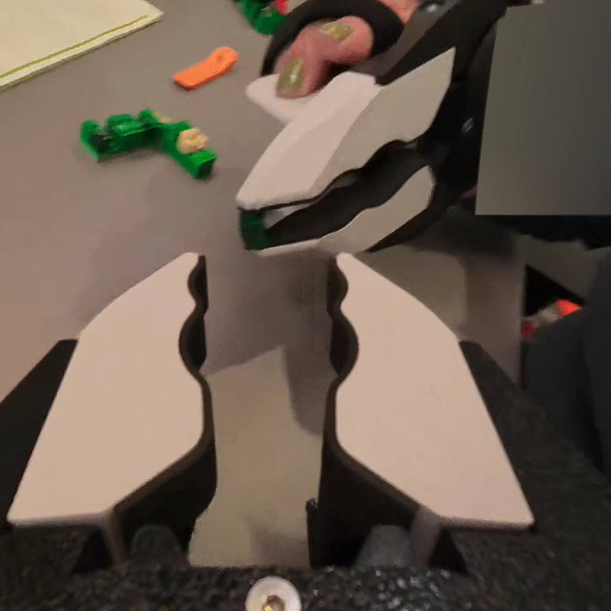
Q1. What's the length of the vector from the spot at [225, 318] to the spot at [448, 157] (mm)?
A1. approximately 128 mm

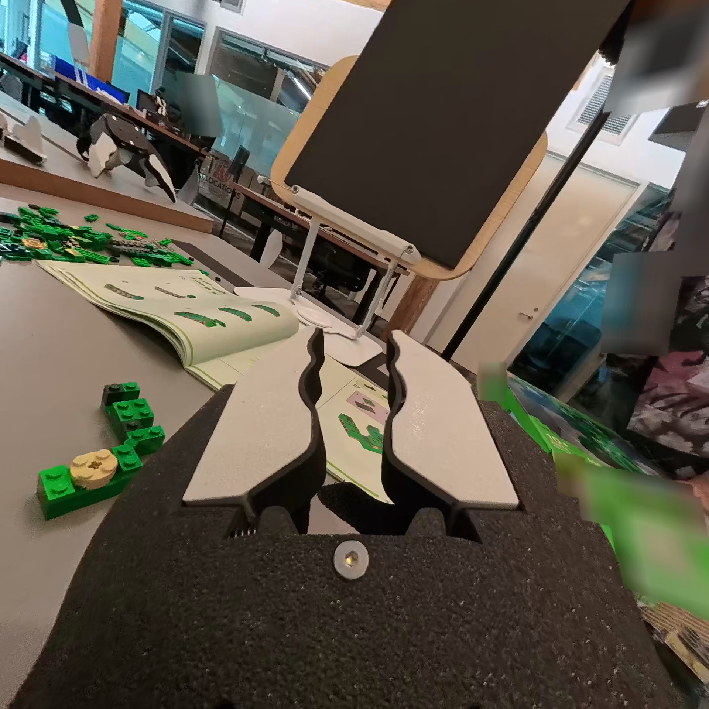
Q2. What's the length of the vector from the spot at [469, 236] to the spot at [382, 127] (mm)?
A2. approximately 201 mm

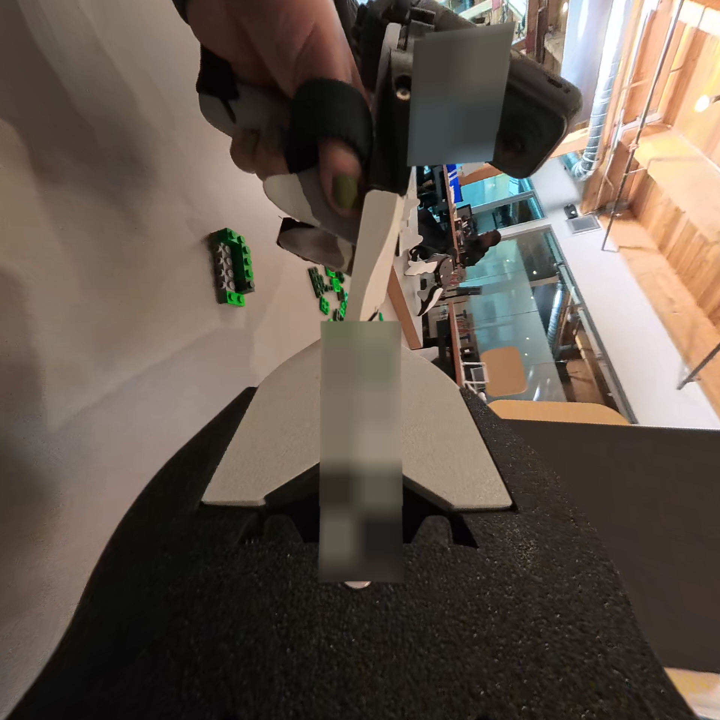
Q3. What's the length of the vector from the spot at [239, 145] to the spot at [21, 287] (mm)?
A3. approximately 113 mm

